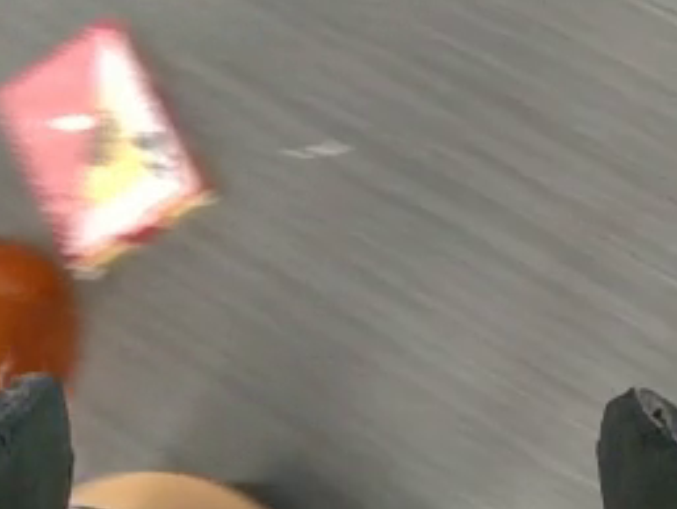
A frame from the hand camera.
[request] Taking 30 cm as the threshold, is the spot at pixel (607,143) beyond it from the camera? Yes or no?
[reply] Yes
